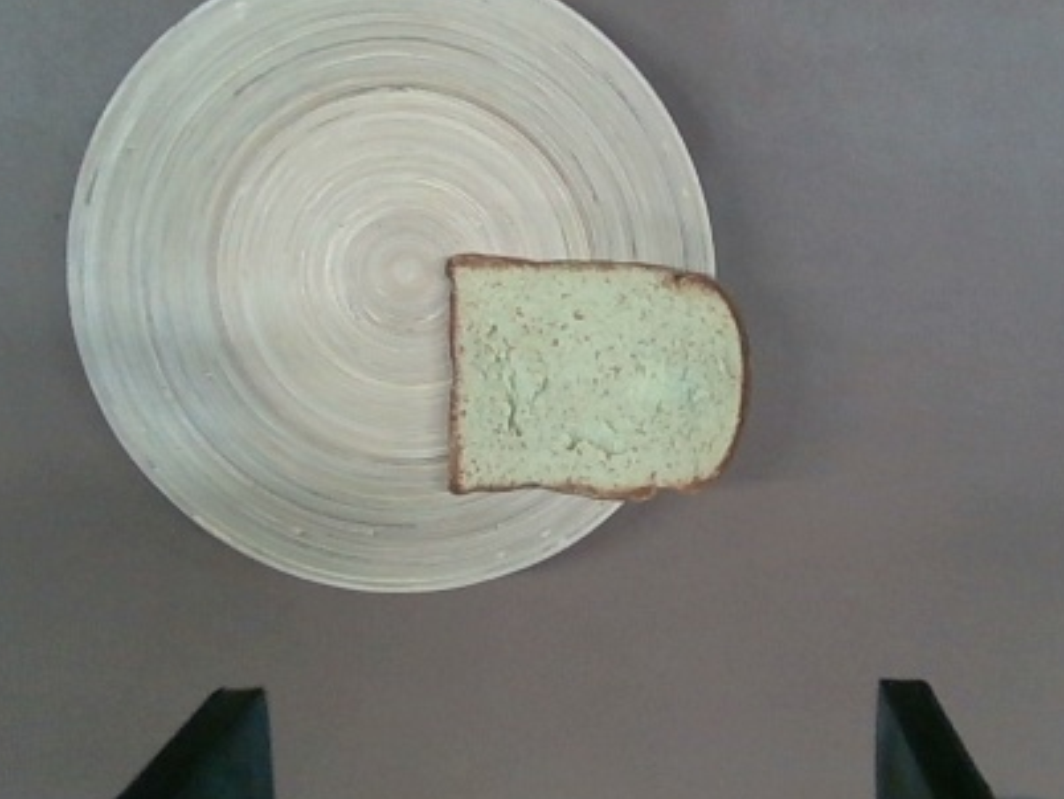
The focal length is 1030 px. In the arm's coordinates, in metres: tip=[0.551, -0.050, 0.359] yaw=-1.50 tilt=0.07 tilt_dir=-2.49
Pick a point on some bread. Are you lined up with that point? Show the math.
Bread: at (596, 369)
Where the gripper would land: (596, 353)
Gap right in the image: about 0.001 m
Gap up in the image: about -0.007 m
Image right, in the arm's axes = (cos(yaw), sin(yaw)) = (cos(-1.50), sin(-1.50)) = (0.071, -0.997)
Image up, in the arm's axes = (-sin(yaw), cos(yaw)) = (0.997, 0.071)
Move = gap right * image right + gap up * image up = 0.001 * (0.071, -0.997) + (-0.007) * (0.997, 0.071) = (-0.007, -0.001) m
Target = tip + move = (0.551, -0.050) + (-0.007, -0.001) = (0.544, -0.051) m
Distance to move = sqrt((-0.007)^2 + (-0.001)^2) = 0.007 m
Lined up (within 0.02 m)? 0.007 < 0.02, so yes
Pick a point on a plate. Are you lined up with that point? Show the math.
Plate: at (361, 117)
Where the gripper would land: (596, 353)
Gap right in the image: about -0.109 m
Gap up in the image: about 0.112 m
Image right, in the arm's axes = (cos(yaw), sin(yaw)) = (cos(-1.50), sin(-1.50)) = (0.071, -0.997)
Image up, in the arm's axes = (-sin(yaw), cos(yaw)) = (0.997, 0.071)
Move = gap right * image right + gap up * image up = -0.109 * (0.071, -0.997) + 0.112 * (0.997, 0.071) = (0.104, 0.117) m
Target = tip + move = (0.551, -0.050) + (0.104, 0.117) = (0.655, 0.067) m
Distance to move = sqrt(0.104^2 + 0.117^2) = 0.157 m
Lined up (within 0.02 m)? 0.157 >= 0.02, so no
